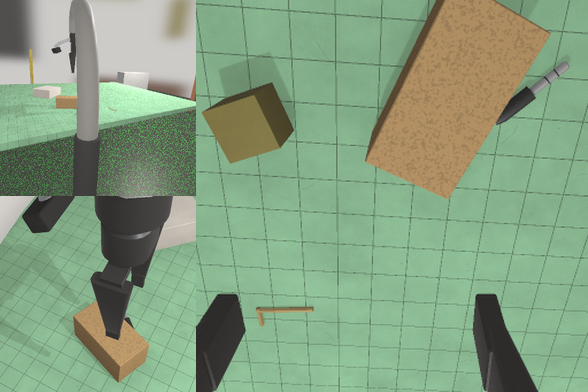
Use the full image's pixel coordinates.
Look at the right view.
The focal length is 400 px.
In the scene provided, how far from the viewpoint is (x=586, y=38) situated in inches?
10.65

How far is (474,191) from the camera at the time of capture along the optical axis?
0.329m

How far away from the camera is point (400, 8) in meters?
0.267

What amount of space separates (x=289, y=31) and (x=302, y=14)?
0.015 m

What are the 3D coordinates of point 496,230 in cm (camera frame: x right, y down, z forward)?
(9.1, 3.0, 34.6)

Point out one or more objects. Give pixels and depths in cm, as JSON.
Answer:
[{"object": "plug", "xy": [530, 93], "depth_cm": 27.9}, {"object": "hex key", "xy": [280, 310], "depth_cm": 39.1}, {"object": "box", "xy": [453, 87], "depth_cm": 23.1}, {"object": "block", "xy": [249, 123], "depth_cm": 26.9}]

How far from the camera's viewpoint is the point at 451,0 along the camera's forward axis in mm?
209

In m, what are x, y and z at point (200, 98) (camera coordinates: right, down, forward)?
(-0.141, -0.072, 0.302)

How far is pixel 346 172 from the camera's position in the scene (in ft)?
1.068

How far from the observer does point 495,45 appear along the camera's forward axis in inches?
8.62

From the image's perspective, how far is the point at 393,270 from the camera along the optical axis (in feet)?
1.213

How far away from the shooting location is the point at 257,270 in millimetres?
375
